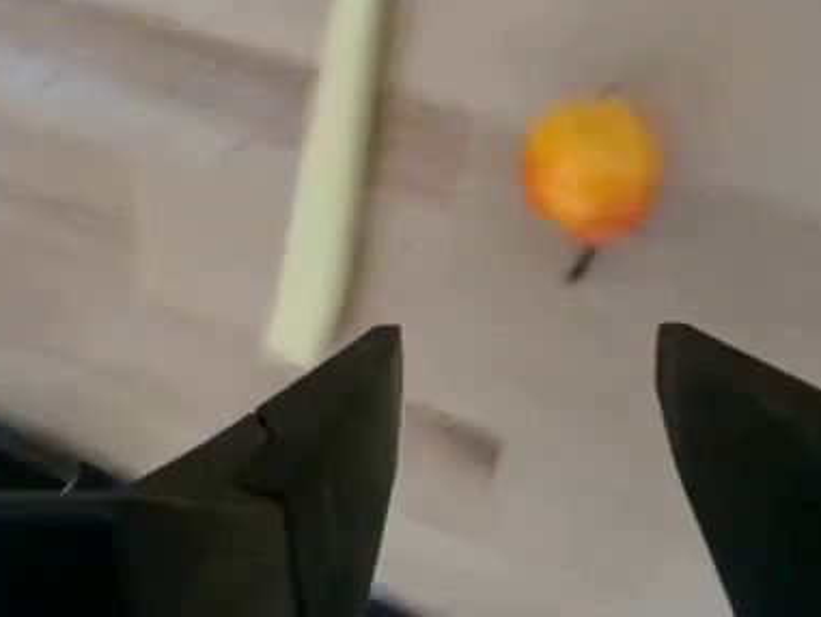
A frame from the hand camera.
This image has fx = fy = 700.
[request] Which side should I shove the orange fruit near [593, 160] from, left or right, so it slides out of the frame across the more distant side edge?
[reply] right
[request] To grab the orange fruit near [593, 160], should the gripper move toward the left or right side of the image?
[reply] right
